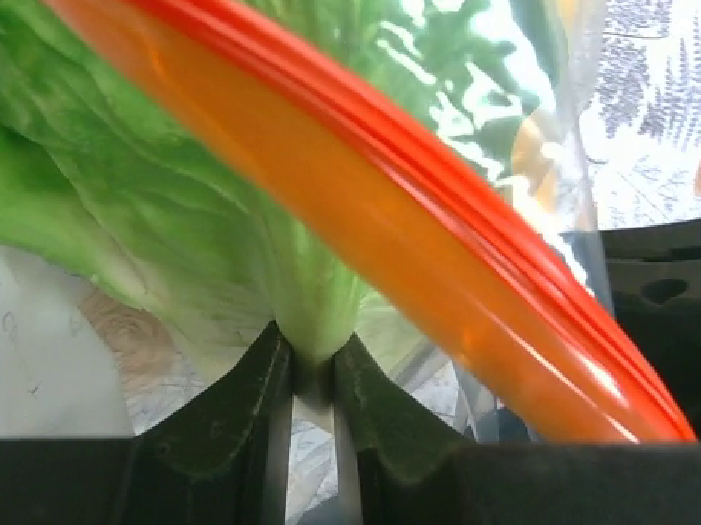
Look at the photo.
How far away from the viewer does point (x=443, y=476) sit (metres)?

It's roughly 0.039 metres from the lens.

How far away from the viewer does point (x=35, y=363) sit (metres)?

It's roughly 0.168 metres from the lens.

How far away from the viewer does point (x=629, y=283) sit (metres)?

It's roughly 0.140 metres from the lens.

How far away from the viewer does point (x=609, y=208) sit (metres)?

It's roughly 0.385 metres from the lens.

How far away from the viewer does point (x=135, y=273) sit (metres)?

It's roughly 0.158 metres from the lens.

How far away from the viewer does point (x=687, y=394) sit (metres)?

It's roughly 0.135 metres from the lens.

